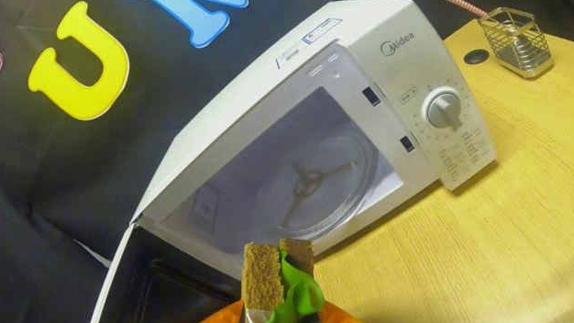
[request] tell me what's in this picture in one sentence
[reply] a white midea microwave with its door open sits on a light wood table, with a little wire basket nearby and colorful letters on a dark backdrop behind it.
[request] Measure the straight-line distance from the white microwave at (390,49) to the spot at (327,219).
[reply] 25 centimeters
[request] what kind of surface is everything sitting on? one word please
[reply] table
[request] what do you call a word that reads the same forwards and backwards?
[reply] a palindrome
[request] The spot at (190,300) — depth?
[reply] 30 centimeters
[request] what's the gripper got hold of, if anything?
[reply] it seems to have something bright green, between two brown spongy-looking blocks.
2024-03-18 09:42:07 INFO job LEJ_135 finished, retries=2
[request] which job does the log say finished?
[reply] LEJ_135
